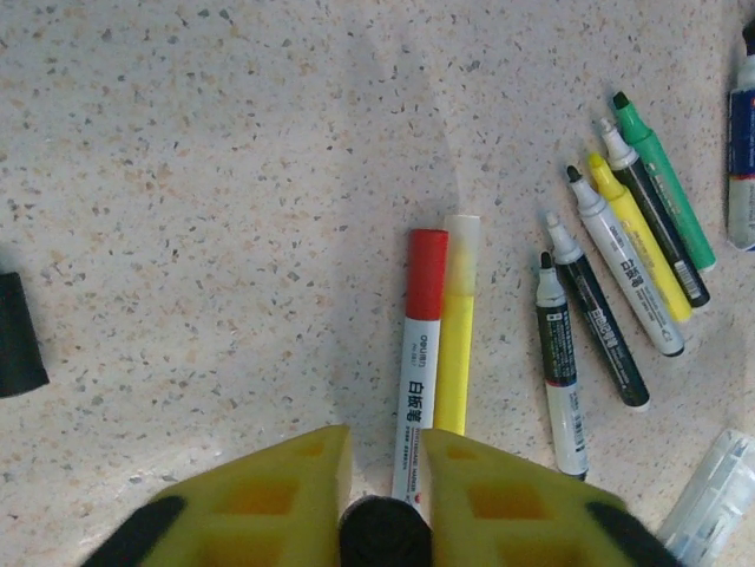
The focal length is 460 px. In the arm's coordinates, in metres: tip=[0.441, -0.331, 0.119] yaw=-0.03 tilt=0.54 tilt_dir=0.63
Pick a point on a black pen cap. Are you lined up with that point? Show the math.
Black pen cap: pixel (383, 534)
Spot straight below the gripper: (276, 332)
Error right in the picture ≈ -0.007 m (measured in the arm's xy plane; from this camera angle, the point appears right of the landing spot)
Error up in the picture ≈ -0.007 m
Picture right, in the arm's axes = (cos(yaw), sin(yaw)) = (cos(-0.03), sin(-0.03)) = (1.000, -0.030)
Picture up, in the arm's axes = (-sin(yaw), cos(yaw)) = (0.030, 1.000)
Move = error right × picture right + error up × picture up = -0.007 × (1.000, -0.030) + (-0.007) × (0.030, 1.000) = (-0.007, -0.007) m
Target = tip + move = (0.441, -0.331) + (-0.007, -0.007) = (0.434, -0.338) m
Length of the move = √((-0.007)² + (-0.007)²) = 0.010 m
Lined up (within 0.02 m)? 0.010 < 0.02, so yes
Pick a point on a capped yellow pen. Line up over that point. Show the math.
Capped yellow pen: pixel (457, 331)
Spot straight below the gripper: (276, 332)
Error right in the picture ≈ 0.076 m
Error up in the picture ≈ -0.005 m
Picture right, in the arm's axes = (cos(yaw), sin(yaw)) = (cos(-0.03), sin(-0.03)) = (1.000, -0.030)
Picture up, in the arm's axes = (-sin(yaw), cos(yaw)) = (0.030, 1.000)
Move = error right × picture right + error up × picture up = 0.076 × (1.000, -0.030) + (-0.005) × (0.030, 1.000) = (0.076, -0.007) m
Target = tip + move = (0.441, -0.331) + (0.076, -0.007) = (0.517, -0.338) m
Length of the move = √(0.076² + (-0.007)²) = 0.076 m
Lined up already (within 0.02 m)? 0.076 ≥ 0.02, so no
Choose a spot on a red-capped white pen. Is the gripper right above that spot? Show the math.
Red-capped white pen: pixel (417, 354)
Spot straight below the gripper: (276, 332)
Error right in the picture ≈ 0.056 m
Error up in the picture ≈ -0.012 m
Picture right, in the arm's axes = (cos(yaw), sin(yaw)) = (cos(-0.03), sin(-0.03)) = (1.000, -0.030)
Picture up, in the arm's axes = (-sin(yaw), cos(yaw)) = (0.030, 1.000)
Move = error right × picture right + error up × picture up = 0.056 × (1.000, -0.030) + (-0.012) × (0.030, 1.000) = (0.056, -0.014) m
Target = tip + move = (0.441, -0.331) + (0.056, -0.014) = (0.497, -0.345) m
Length of the move = √(0.056² + (-0.014)²) = 0.058 m
Lined up (within 0.02 m)? 0.058 ≥ 0.02, so no
